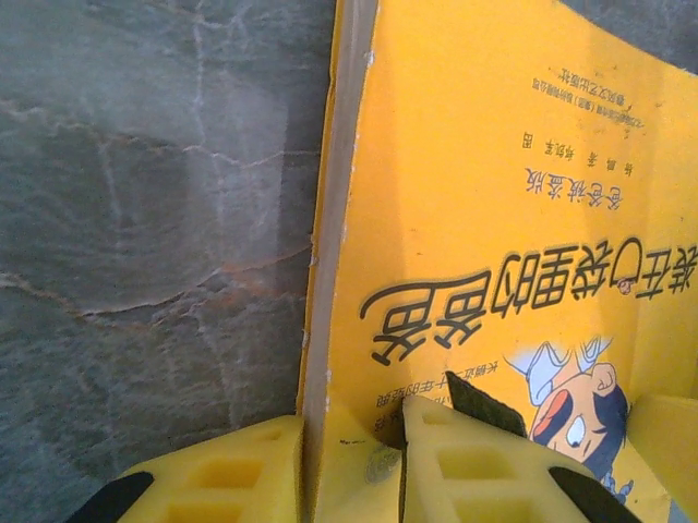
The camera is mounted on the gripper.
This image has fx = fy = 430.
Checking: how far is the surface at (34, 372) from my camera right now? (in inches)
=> roughly 2.8 inches
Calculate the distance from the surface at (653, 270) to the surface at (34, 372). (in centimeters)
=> roughly 15.8 centimeters
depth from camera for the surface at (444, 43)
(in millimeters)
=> roughly 82 millimeters
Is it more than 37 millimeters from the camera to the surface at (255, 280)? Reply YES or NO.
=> YES
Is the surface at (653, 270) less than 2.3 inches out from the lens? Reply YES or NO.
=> NO
